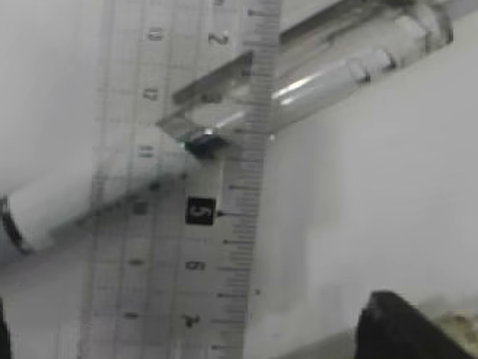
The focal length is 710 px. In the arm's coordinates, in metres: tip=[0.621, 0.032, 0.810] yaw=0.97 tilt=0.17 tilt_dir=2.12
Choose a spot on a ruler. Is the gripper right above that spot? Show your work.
Ruler: pixel (185, 178)
Going straight down, the gripper lands at: (174, 277)
Error right in the picture: about 0.003 m
Error up in the picture: about 0.021 m
Picture right, in the arm's axes = (cos(yaw), sin(yaw)) = (cos(0.97), sin(0.97)) = (0.565, 0.825)
Picture up, in the arm's axes = (-sin(yaw), cos(yaw)) = (-0.825, 0.565)
Move = error right * picture right + error up * picture up = 0.003 * (0.565, 0.825) + 0.021 * (-0.825, 0.565) = (-0.016, 0.014) m
Target = tip + move = (0.621, 0.032) + (-0.016, 0.014) = (0.605, 0.046) m
Distance to move = sqrt((-0.016)^2 + 0.014^2) = 0.021 m
Lined up (within 0.02 m)? 0.021 >= 0.02, so no
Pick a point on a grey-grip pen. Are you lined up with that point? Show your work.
Grey-grip pen: pixel (54, 215)
Going straight down, the gripper lands at: (174, 277)
Error right in the picture: about -0.021 m
Error up in the picture: about 0.015 m
Picture right, in the arm's axes = (cos(yaw), sin(yaw)) = (cos(0.97), sin(0.97)) = (0.565, 0.825)
Picture up, in the arm's axes = (-sin(yaw), cos(yaw)) = (-0.825, 0.565)
Move = error right * picture right + error up * picture up = -0.021 * (0.565, 0.825) + 0.015 * (-0.825, 0.565) = (-0.024, -0.009) m
Target = tip + move = (0.621, 0.032) + (-0.024, -0.009) = (0.597, 0.023) m
Distance to move = sqrt((-0.024)^2 + (-0.009)^2) = 0.026 m
Lined up (within 0.02 m)? 0.026 >= 0.02, so no
